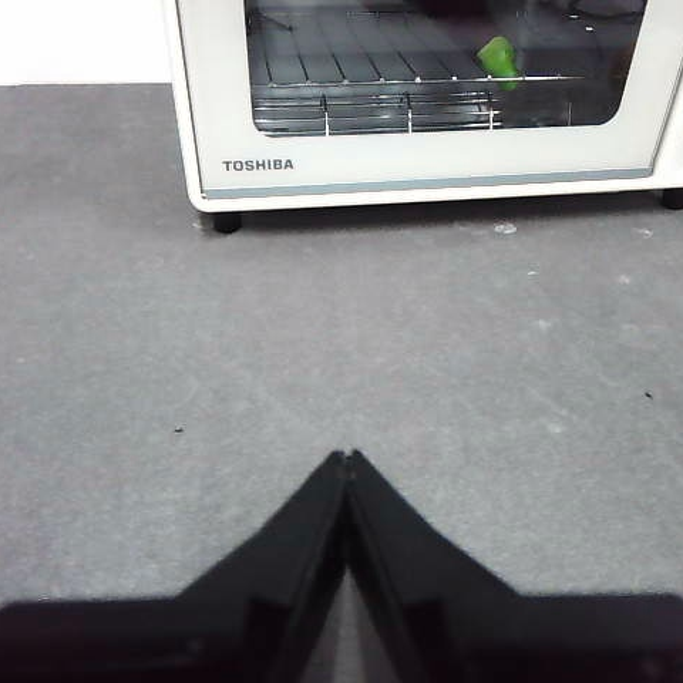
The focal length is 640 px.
On which side, left or right, of the fingers is the oven?
Answer: Left.
Find the depth of the oven. I need it in centimeters.
Answer: About 37 centimetres.
